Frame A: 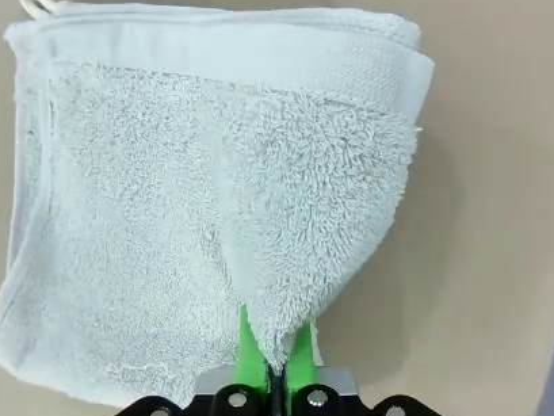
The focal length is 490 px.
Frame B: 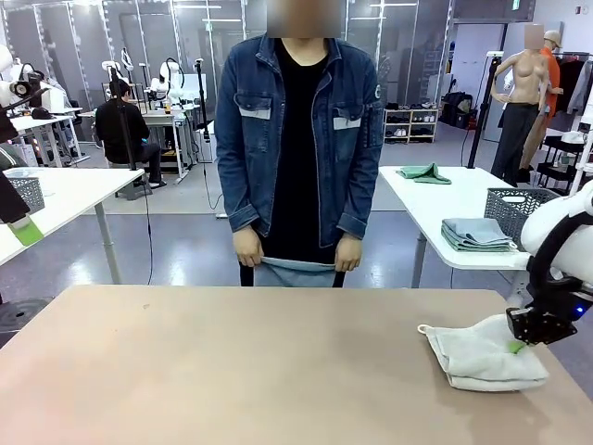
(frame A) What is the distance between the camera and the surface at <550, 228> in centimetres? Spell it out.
eighteen centimetres
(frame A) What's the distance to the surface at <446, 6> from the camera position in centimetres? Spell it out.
seventeen centimetres
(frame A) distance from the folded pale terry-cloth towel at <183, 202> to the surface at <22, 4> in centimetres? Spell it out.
fourteen centimetres
